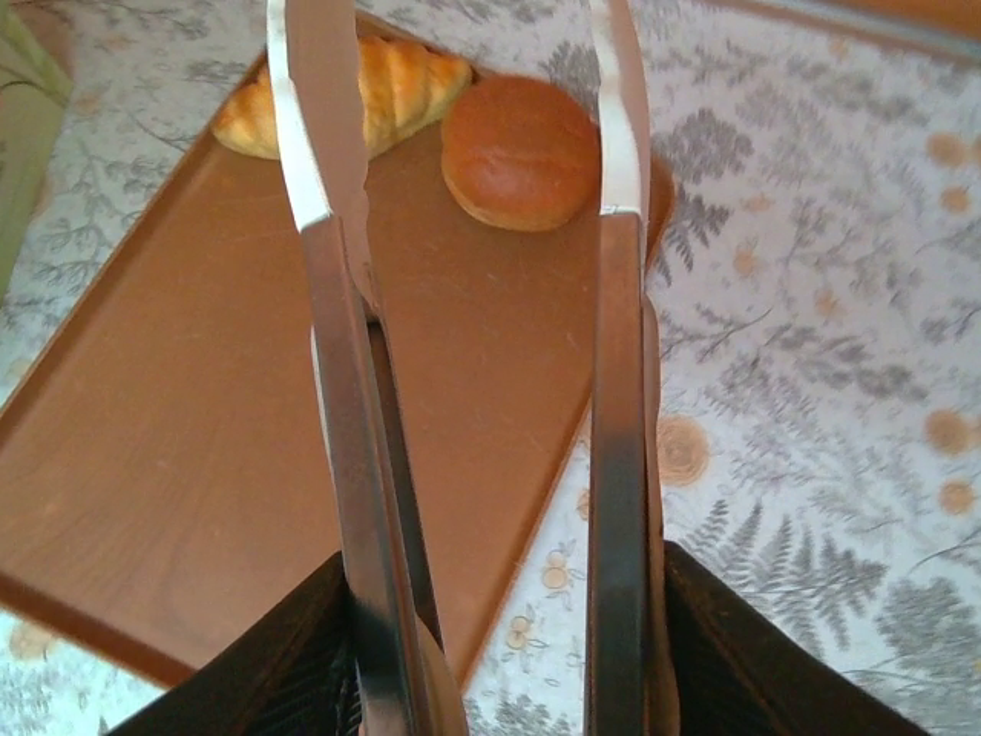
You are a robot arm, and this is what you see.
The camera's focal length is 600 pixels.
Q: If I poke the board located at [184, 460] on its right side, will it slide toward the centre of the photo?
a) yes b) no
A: b
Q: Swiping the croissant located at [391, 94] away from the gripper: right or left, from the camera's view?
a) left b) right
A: a
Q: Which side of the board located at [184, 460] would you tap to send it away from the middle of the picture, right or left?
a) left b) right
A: b
